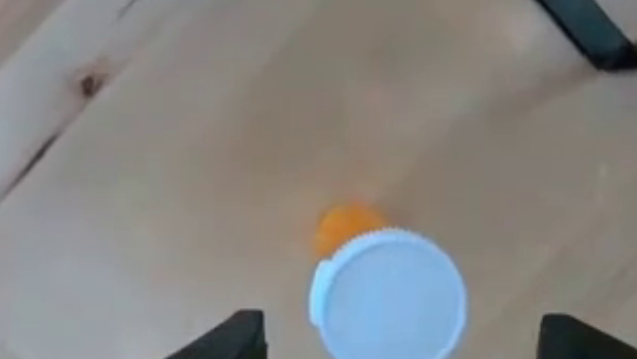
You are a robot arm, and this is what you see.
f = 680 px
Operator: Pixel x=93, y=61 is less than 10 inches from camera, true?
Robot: yes
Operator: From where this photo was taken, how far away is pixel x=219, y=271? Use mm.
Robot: 168 millimetres
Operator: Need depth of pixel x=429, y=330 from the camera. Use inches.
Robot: 4.5 inches
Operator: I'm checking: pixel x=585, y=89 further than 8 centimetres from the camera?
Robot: yes
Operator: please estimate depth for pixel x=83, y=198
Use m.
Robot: 0.164 metres
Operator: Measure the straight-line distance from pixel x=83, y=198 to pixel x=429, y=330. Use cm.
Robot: 9.2 centimetres
